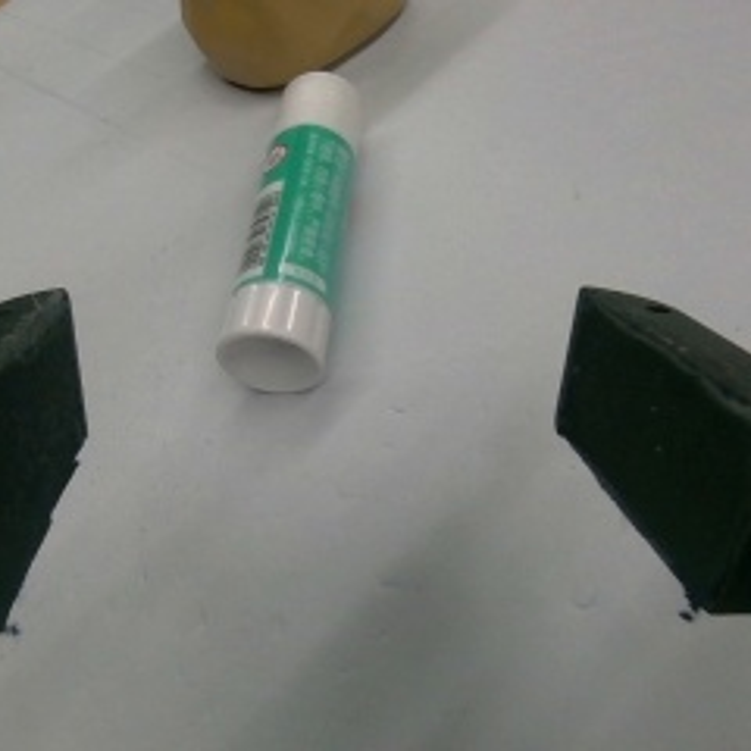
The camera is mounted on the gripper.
Determine whether the glue stick is narrower than 1 cm. Return a boolean. -> false
depth from camera for the glue stick
I need it in centimetres. -> 15.5 cm
